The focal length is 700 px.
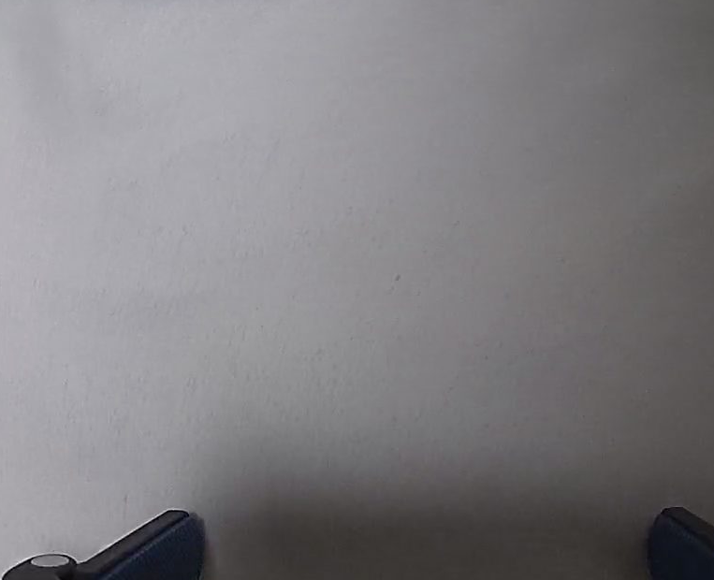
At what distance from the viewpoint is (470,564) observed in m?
0.14

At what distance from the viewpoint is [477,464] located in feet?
0.49

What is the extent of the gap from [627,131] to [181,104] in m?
0.12

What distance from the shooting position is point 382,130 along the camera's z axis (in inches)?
6.78

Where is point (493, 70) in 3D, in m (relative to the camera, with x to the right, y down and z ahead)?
(0.035, -0.058, 0.176)

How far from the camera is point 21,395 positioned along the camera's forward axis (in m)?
0.16

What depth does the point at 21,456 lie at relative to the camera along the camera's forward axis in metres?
0.16

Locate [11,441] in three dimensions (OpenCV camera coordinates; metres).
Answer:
(-0.088, 0.036, 0.159)

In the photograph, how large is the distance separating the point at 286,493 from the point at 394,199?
0.07 meters

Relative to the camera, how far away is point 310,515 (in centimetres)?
14.9

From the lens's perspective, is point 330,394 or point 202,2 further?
point 202,2

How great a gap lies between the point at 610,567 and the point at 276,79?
0.478 ft

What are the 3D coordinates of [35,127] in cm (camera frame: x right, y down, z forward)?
(-9.2, -4.8, 18.2)

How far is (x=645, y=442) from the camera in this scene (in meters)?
0.15

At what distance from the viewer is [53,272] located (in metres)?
0.17

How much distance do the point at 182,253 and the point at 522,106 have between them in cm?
9.2

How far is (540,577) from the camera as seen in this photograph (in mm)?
142

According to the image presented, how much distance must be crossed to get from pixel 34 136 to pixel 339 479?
127mm

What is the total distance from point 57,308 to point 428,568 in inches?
4.32
